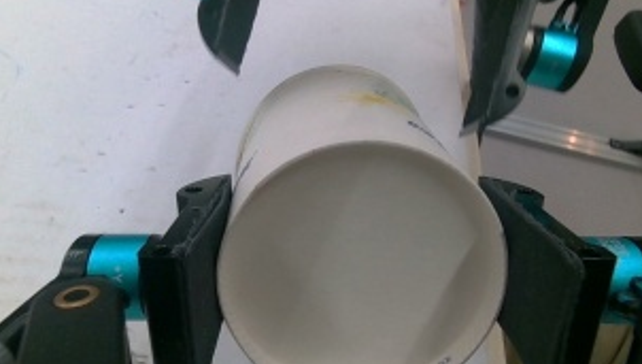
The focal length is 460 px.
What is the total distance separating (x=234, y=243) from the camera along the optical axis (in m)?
0.081

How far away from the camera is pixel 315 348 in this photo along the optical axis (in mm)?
88

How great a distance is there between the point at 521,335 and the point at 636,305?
0.019 meters

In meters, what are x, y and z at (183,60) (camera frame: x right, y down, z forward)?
(-0.100, -0.088, 0.338)

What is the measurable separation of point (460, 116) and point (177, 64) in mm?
208

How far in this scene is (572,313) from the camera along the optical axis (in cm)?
7.1

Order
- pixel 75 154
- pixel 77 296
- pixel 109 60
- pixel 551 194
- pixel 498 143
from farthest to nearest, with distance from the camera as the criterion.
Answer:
pixel 498 143 → pixel 551 194 → pixel 109 60 → pixel 75 154 → pixel 77 296

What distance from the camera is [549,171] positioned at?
3.634ft

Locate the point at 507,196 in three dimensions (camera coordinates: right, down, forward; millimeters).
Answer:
(38, 3, 96)

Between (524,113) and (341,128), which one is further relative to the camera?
(524,113)

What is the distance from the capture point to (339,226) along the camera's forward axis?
0.082 m

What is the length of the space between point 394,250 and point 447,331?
0.020 m

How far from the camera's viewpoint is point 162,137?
289 mm

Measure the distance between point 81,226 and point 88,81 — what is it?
120 mm

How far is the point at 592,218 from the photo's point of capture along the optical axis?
40.62 inches

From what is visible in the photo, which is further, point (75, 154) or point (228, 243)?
point (75, 154)

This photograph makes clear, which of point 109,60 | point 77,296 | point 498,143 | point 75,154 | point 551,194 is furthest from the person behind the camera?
point 498,143

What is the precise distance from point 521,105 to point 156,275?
1326 millimetres

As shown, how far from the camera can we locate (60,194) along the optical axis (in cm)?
25.2

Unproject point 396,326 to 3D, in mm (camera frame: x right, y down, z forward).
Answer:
(14, 28, 87)

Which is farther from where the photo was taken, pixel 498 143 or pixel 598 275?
pixel 498 143

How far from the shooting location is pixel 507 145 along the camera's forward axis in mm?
1145

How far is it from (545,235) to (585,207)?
112.0 centimetres
